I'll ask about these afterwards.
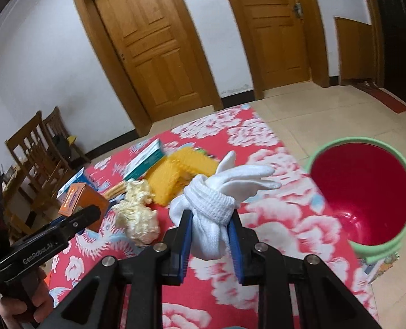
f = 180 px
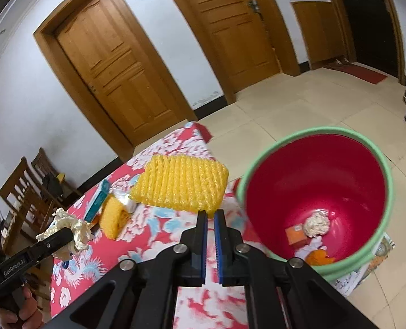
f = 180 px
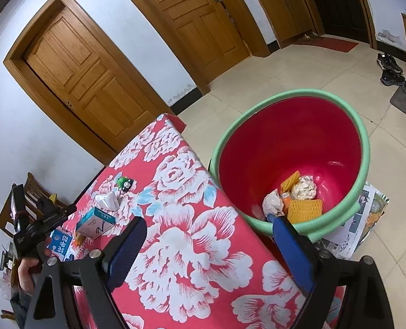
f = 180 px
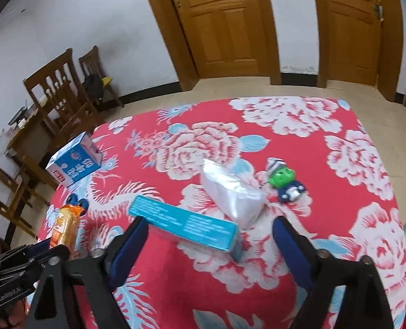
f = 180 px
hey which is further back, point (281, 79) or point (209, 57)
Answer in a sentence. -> Point (209, 57), it's more distant.
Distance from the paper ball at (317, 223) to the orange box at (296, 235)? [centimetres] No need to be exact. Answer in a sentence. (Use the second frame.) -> The distance is about 6 centimetres.
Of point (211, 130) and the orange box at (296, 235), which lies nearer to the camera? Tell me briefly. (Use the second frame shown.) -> the orange box at (296, 235)
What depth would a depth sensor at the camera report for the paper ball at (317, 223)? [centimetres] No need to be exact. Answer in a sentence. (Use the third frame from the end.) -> I'd say 33 centimetres.
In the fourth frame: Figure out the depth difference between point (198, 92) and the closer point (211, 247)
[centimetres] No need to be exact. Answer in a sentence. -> Point (198, 92) is farther by 153 centimetres.
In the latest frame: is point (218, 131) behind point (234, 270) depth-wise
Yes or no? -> Yes
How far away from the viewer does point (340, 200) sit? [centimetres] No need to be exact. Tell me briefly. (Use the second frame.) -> 31 centimetres from the camera.
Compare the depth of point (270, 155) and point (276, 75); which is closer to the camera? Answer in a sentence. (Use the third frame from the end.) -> It's point (270, 155).
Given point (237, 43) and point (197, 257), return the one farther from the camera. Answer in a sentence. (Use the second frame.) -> Point (237, 43) is the more distant one.
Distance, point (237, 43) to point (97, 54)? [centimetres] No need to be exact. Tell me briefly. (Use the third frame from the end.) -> ~152 centimetres
